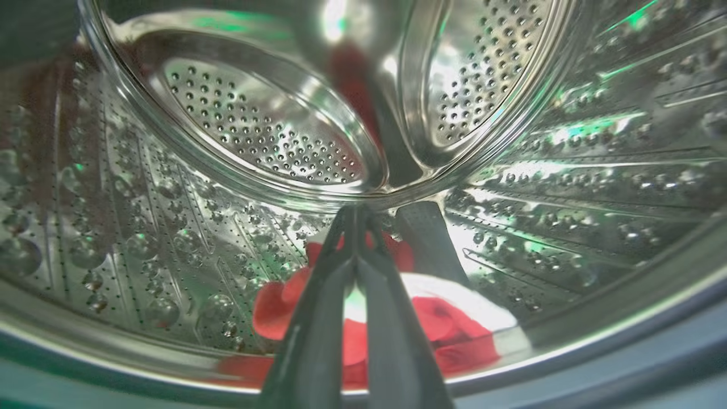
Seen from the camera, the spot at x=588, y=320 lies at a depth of 6.3 inches.
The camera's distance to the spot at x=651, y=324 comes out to 5.4 inches.
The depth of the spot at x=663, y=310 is 5.3 inches.
